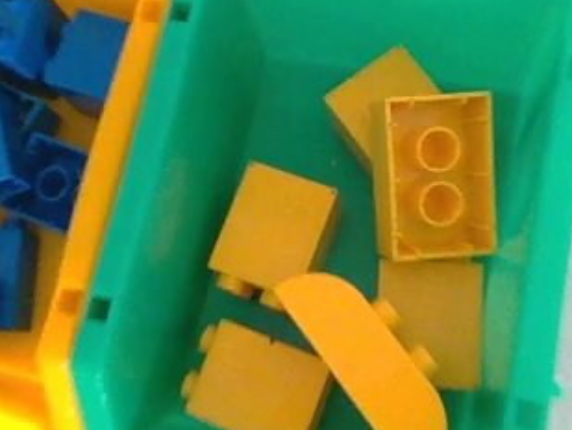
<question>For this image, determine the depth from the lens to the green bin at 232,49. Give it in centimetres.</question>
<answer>24.5</answer>
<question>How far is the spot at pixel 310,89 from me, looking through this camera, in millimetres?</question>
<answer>280</answer>
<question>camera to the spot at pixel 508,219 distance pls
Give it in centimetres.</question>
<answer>21.9</answer>
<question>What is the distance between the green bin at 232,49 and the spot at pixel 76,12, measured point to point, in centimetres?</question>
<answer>7.0</answer>
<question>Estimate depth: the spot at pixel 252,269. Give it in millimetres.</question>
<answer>237</answer>
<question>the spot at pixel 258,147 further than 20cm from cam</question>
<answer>Yes.</answer>
